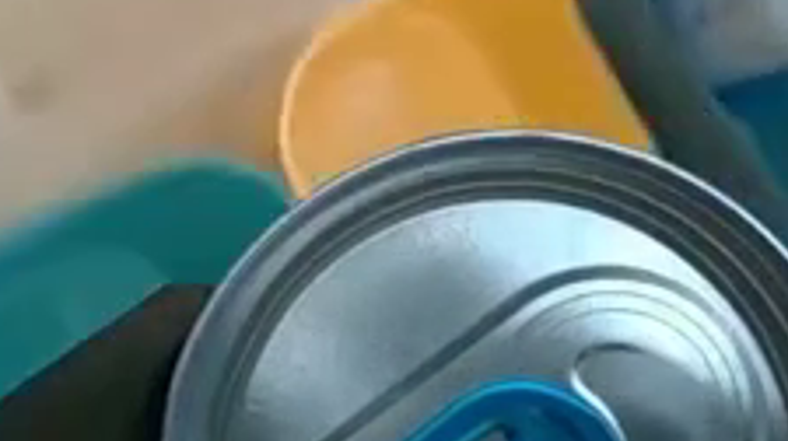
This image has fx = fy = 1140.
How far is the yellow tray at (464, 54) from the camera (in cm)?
41.3
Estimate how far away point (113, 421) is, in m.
0.076
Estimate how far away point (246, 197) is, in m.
0.299
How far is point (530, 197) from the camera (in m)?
0.088
